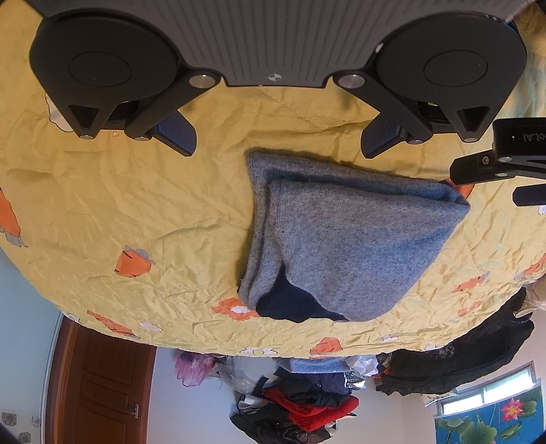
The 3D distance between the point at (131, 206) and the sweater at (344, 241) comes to 21.4 cm.
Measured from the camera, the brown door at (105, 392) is 146.3 cm away.
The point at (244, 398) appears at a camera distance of 159.2 cm.
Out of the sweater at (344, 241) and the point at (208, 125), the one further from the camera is the sweater at (344, 241).
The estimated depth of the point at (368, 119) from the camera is 16.7 cm.
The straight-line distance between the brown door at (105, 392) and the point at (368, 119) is 263.6 cm.
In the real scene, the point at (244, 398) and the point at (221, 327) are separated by 162.5 cm, point to point.
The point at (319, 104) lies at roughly 16.0 cm from the camera.
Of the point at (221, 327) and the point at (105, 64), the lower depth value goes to the point at (105, 64).
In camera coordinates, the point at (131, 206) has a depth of 22.7 cm.
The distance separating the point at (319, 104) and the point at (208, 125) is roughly 8.0 cm.
